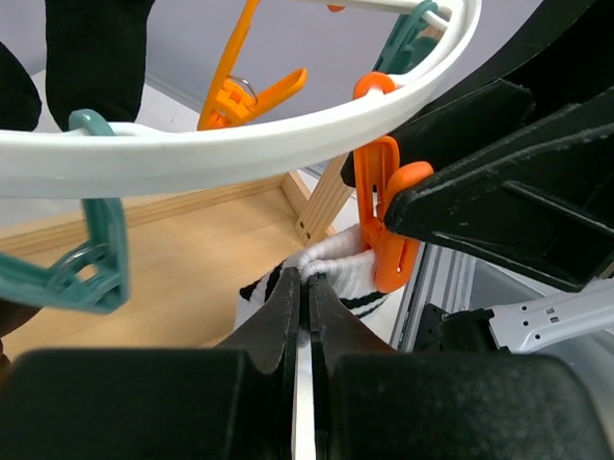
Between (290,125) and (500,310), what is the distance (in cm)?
47.0

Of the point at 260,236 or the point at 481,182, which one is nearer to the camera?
the point at 481,182

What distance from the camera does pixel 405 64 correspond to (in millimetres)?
156

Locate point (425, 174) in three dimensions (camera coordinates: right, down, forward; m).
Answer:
(0.034, -0.016, 0.114)

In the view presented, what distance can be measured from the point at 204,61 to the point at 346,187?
0.420 meters

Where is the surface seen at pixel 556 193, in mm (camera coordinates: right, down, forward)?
(74, -11, 118)

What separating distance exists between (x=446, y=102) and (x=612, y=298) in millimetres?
417

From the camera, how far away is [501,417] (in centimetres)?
3.0

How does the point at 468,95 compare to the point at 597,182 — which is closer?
the point at 597,182

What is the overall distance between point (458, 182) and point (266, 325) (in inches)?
2.41

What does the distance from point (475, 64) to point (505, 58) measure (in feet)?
1.551

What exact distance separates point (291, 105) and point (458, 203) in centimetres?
66.1

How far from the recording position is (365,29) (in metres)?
0.585

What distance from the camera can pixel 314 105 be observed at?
0.710 meters

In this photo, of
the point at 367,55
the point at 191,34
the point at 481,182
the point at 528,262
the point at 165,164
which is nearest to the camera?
the point at 165,164

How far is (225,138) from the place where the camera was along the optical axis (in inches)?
3.30

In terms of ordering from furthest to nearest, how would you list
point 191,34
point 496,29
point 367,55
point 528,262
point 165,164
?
point 191,34
point 367,55
point 496,29
point 528,262
point 165,164

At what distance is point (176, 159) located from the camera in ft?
0.263

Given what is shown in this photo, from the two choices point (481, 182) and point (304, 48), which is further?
point (304, 48)

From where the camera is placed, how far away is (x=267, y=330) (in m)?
0.087

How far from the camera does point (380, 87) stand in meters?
0.114

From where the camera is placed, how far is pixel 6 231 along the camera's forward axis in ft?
1.536

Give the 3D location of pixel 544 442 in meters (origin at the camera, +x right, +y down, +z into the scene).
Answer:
(0.018, 0.016, 0.030)
